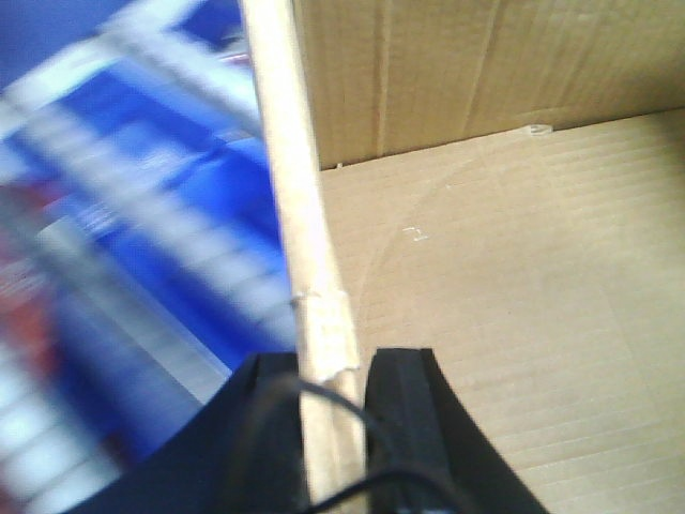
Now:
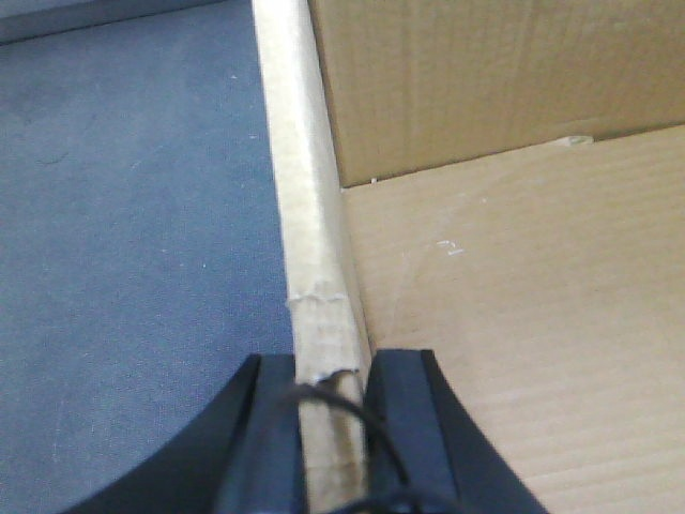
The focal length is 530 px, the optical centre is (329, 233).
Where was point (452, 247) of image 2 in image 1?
[417, 234]
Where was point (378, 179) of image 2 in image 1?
[344, 164]
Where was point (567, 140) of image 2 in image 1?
[528, 129]
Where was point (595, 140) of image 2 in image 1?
[554, 130]
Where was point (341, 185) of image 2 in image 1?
hidden
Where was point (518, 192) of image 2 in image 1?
[481, 178]
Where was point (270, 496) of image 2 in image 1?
on the gripper
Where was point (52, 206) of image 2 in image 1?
out of view
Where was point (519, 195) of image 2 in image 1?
[482, 181]
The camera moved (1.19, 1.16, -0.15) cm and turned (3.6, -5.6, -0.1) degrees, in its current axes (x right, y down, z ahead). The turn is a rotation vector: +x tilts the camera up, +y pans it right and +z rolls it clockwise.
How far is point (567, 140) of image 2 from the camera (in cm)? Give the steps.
Same point in image 1: (528, 129)
Lens distortion: small
Corrected for the turn = (528, 129) rotated by (-3.6, 5.6, 0.1) degrees = (587, 160)
Disparity in x = 587 - 567 = 20 px
Pixels from centre = 587 - 329 = 258 px
Depth = (focal length · move right - pixels from centre · move ahead) / disparity = (530 · 1.19 - 258 · (-0.15)) / 20 = (630.7 - (-38.7)) / 20 = 669.4 / 20 = 33.5 cm
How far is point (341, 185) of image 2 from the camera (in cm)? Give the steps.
Same point in image 1: hidden, so can't triangulate
Depth by eye ≈ 33.7 cm
